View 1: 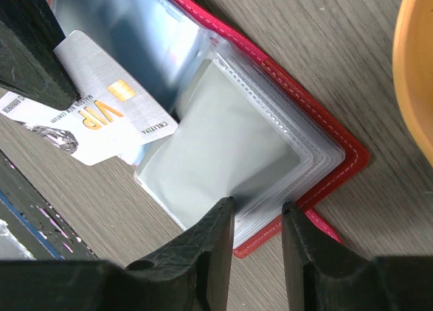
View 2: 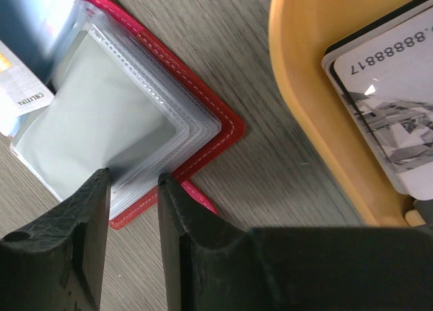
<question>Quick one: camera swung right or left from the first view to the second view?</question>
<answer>right</answer>
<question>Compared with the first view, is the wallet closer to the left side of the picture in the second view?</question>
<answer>yes</answer>
